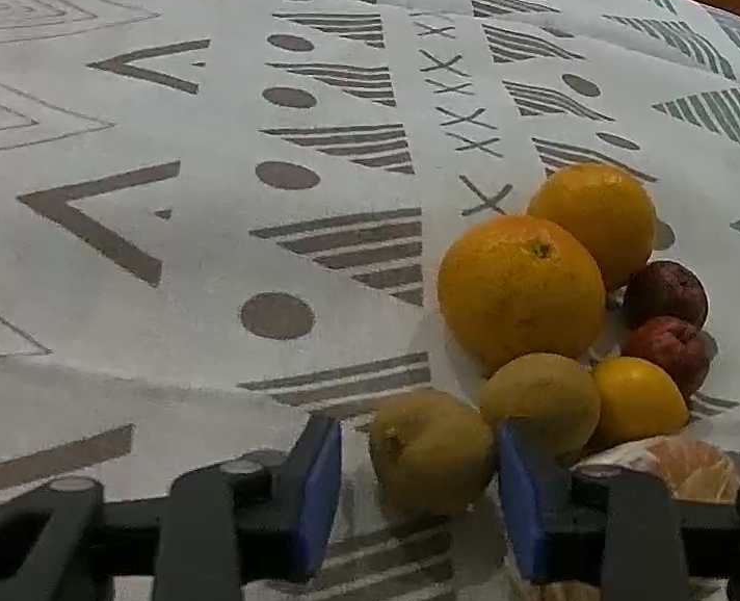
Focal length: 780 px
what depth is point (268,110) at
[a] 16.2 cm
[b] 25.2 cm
[b]
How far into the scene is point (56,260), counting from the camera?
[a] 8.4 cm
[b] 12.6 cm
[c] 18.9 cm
[c]
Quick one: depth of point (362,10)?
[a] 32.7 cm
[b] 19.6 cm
[a]
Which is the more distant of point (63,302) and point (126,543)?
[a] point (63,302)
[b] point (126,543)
[a]
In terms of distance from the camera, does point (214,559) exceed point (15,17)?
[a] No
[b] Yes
[a]
